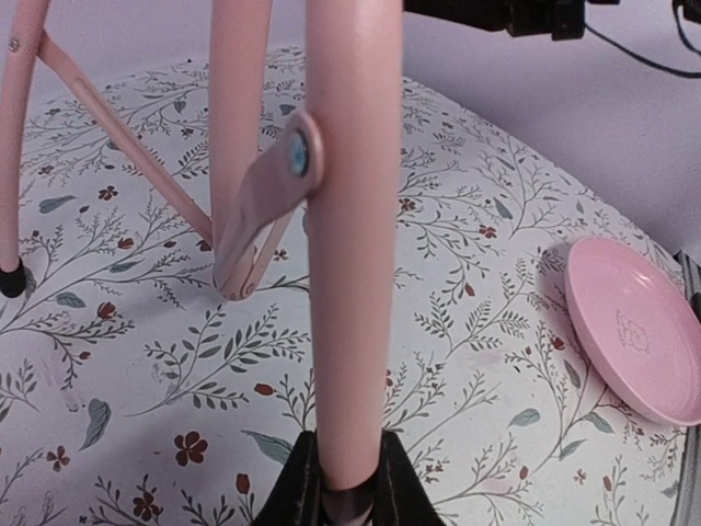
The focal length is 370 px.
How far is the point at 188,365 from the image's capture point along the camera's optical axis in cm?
17.5

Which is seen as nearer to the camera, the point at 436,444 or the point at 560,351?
the point at 436,444

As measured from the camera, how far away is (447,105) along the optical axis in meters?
0.513

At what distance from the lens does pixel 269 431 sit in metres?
0.163

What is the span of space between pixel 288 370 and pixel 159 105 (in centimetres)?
32.2

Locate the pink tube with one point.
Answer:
(351, 275)

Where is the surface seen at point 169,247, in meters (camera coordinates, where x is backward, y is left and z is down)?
(-0.224, 0.115, -0.007)

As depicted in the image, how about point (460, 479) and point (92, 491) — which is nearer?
point (92, 491)

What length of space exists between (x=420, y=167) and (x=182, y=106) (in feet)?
0.851

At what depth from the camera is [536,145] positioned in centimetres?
51.2

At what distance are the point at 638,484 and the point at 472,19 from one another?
29.3 centimetres

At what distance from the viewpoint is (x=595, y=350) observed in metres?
0.210

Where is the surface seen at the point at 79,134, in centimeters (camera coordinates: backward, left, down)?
(-28.7, 26.2, -12.1)

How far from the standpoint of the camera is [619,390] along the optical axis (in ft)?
0.649

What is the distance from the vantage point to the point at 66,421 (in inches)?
5.31

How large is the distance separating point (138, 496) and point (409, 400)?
14.5 centimetres

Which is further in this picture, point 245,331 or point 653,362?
point 653,362

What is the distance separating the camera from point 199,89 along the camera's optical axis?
1.265 ft
